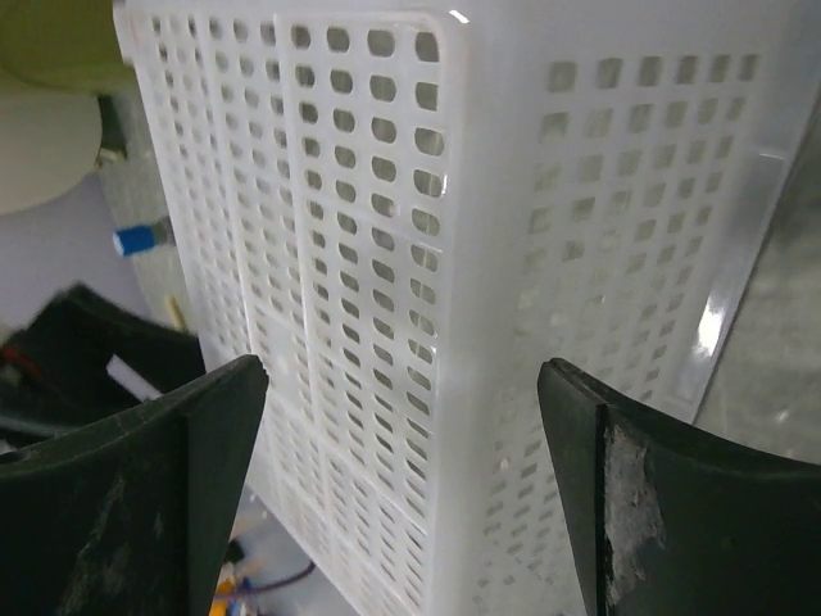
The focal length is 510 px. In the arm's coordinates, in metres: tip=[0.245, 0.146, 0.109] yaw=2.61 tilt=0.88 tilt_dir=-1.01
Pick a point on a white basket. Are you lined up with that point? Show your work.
White basket: at (431, 199)
Spot straight below the gripper: (409, 361)
Gap right in the picture ≈ 0.017 m
Gap up in the picture ≈ 0.055 m
Picture right, in the arm's axes = (cos(yaw), sin(yaw)) = (cos(2.61), sin(2.61)) = (-0.862, 0.507)
Picture up, in the arm's axes = (-sin(yaw), cos(yaw)) = (-0.507, -0.862)
Move = gap right · picture right + gap up · picture up = 0.017 · (-0.862, 0.507) + 0.055 · (-0.507, -0.862) = (-0.043, -0.039) m
Goal = tip + move = (0.245, 0.146) + (-0.043, -0.039) = (0.202, 0.107) m
Distance to move = √((-0.043)² + (-0.039)²) = 0.058 m
Lined up (within 0.02 m)? 0.058 ≥ 0.02, so no
